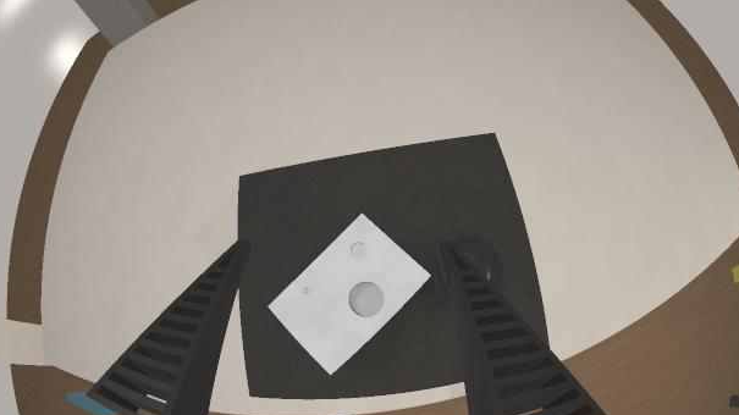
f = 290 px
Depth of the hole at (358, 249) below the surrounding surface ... 0.4 cm
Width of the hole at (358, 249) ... 1.7 cm
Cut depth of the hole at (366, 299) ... 1.4 cm
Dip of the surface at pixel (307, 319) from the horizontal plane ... 0°
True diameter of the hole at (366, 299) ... 3.7 cm
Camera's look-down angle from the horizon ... 70°
